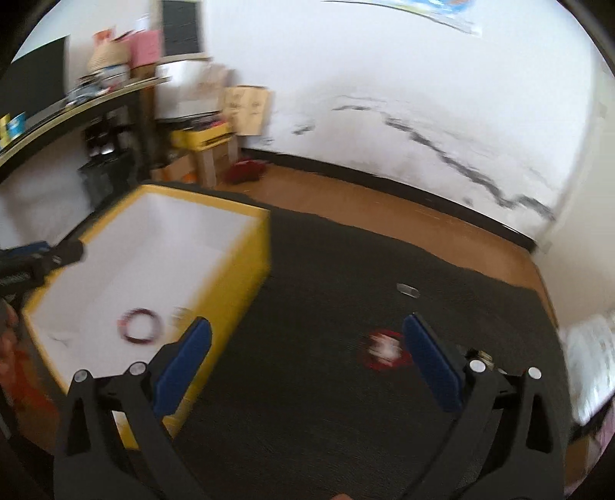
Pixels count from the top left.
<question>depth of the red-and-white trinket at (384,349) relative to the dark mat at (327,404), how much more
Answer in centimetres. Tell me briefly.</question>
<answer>Just about 5.4 cm.</answer>
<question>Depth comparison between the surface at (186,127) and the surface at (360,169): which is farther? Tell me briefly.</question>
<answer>The surface at (360,169) is further.</answer>
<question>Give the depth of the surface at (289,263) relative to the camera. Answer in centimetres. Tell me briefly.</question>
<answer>Somewhere near 37.3 cm.</answer>
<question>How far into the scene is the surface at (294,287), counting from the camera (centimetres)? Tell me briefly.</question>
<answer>Estimated at 34.1 cm.</answer>
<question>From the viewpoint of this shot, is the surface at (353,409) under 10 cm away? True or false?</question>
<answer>false</answer>
